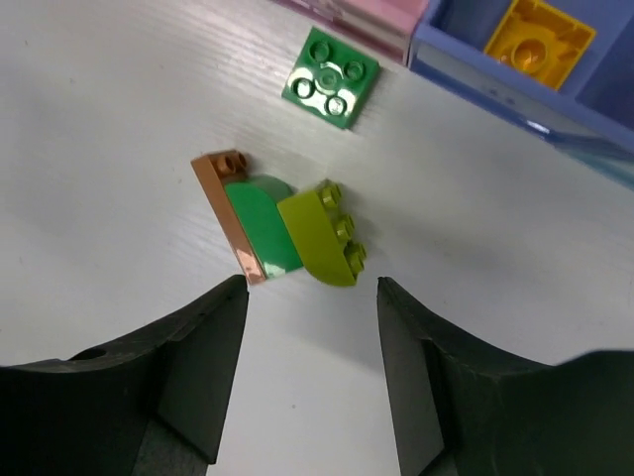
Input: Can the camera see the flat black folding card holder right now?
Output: no
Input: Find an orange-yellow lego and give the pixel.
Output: (540, 41)
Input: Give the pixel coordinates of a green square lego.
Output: (329, 78)
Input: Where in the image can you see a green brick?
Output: (263, 226)
